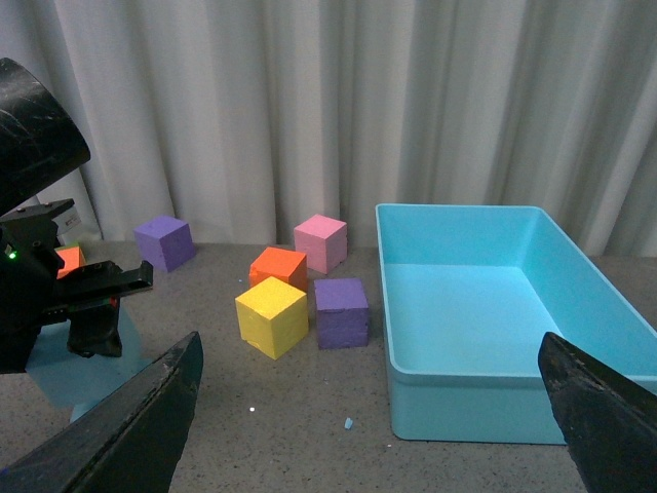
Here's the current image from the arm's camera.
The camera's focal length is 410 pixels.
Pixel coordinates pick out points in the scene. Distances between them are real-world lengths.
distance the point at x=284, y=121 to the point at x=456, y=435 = 0.49 m
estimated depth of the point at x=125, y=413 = 0.07 m
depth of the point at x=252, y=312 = 0.46 m
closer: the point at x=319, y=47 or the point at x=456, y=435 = The point at x=456, y=435
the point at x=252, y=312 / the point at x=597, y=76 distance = 0.55 m
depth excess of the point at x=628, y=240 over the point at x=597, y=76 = 0.14 m
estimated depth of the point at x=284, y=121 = 0.63 m
